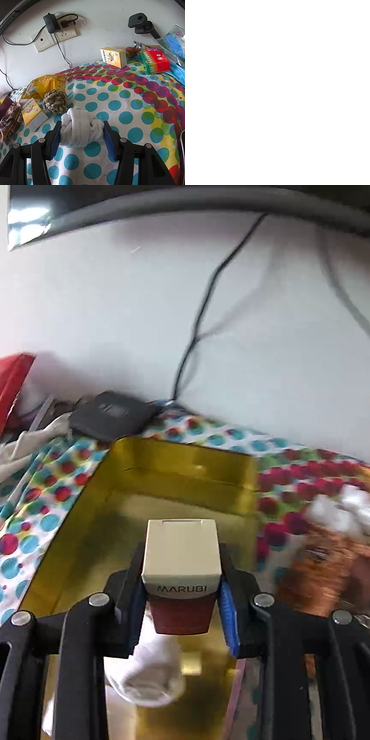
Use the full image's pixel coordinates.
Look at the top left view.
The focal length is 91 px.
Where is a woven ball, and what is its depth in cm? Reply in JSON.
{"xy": [55, 102], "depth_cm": 16.2}
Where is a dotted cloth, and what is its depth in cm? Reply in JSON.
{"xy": [119, 102], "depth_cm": 16.0}
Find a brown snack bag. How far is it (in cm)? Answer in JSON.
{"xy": [9, 123], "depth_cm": 18.1}
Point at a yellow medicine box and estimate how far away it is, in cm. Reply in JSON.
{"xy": [33, 113], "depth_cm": 17.6}
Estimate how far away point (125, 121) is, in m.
0.130
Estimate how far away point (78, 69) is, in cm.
31.6
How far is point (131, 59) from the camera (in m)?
0.256
